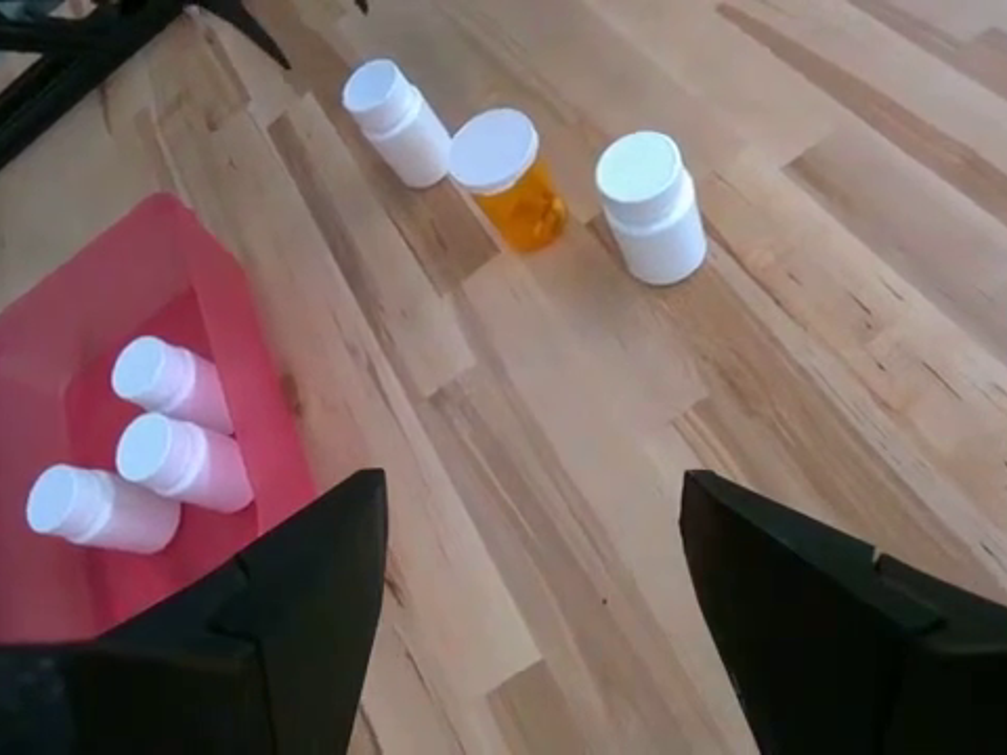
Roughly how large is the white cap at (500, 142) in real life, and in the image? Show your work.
True size ~ 4.5 cm
Opposite edges: (459, 184), (526, 117)
Size in pixels = sqrt((526 - 459)**2 + (184 - 117)**2) = 95 px
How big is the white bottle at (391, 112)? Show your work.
True size ~ 7.7 cm
Opposite edges: (359, 67), (440, 180)
Size in pixels = sqrt((440 - 359)**2 + (180 - 67)**2) = 139 px
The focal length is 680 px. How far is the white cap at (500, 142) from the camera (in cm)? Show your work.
Depth = focal length * true size / size in pixels = 680 * 4.5 / 95 = 32.2 cm
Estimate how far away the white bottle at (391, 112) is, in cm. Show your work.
Depth = focal length * true size / size in pixels = 680 * 7.7 / 139 = 37.7 cm
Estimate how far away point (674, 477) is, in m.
0.302
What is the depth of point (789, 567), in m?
0.075
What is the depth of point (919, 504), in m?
0.261
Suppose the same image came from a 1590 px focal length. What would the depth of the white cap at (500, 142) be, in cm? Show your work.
Depth = focal length * true size / size in pixels = 1590 * 4.5 / 95 = 75.3 cm
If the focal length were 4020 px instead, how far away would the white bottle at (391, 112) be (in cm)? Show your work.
Depth = focal length * true size / size in pixels = 4020 * 7.7 / 139 = 222.7 cm
